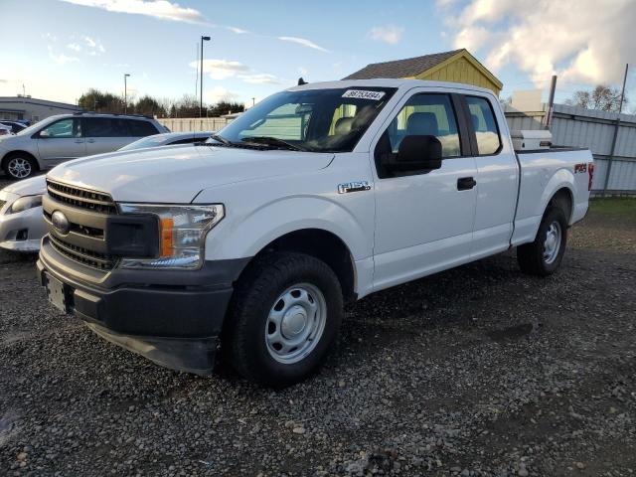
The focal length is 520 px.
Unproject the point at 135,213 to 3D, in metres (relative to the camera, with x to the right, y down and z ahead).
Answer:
(-0.96, -0.13, 2.76)

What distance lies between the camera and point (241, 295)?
2928 mm

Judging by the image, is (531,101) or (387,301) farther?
(531,101)

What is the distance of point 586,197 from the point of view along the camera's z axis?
6.51 m

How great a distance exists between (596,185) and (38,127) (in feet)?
49.5

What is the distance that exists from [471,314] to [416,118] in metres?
1.85

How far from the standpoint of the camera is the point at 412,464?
8.48 feet

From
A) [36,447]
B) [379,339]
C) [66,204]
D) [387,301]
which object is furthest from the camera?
[387,301]

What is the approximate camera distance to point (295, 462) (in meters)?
2.60

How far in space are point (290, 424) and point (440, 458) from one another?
824 mm

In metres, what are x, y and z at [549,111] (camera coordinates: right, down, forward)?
(5.80, -3.18, 13.11)

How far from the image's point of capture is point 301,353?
11.0 ft

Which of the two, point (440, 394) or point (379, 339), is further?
point (379, 339)

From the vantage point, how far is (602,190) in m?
15.1

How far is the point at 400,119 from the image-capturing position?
395 centimetres

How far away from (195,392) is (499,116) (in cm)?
380

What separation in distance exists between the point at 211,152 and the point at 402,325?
2132 millimetres

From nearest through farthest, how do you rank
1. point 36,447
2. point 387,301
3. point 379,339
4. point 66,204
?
point 36,447
point 66,204
point 379,339
point 387,301

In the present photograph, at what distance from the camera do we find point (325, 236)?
344cm

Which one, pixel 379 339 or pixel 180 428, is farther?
pixel 379 339

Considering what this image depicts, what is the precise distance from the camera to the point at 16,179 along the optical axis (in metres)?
13.0

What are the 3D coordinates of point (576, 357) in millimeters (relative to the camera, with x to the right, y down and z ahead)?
(1931, 886, 3896)

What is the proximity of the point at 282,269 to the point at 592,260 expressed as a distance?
562cm
